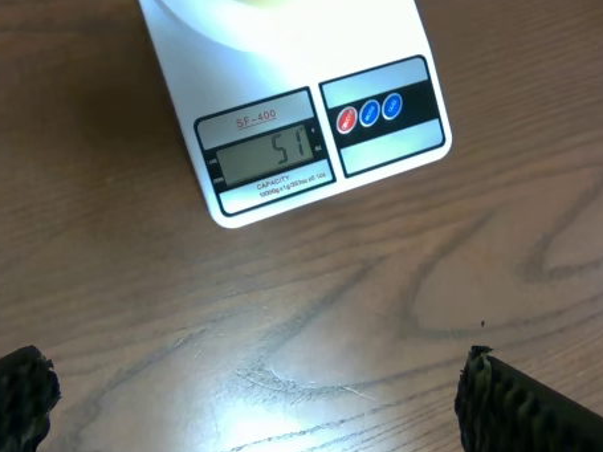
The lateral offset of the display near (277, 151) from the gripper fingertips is 1.0 cm right.
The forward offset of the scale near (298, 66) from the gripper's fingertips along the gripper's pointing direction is 18.1 cm.
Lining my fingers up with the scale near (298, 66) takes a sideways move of 2.1 cm right.
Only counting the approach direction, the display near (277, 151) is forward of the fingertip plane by 16.2 cm.
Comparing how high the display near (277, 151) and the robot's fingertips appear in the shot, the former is higher.
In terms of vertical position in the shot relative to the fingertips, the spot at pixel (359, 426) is further down.
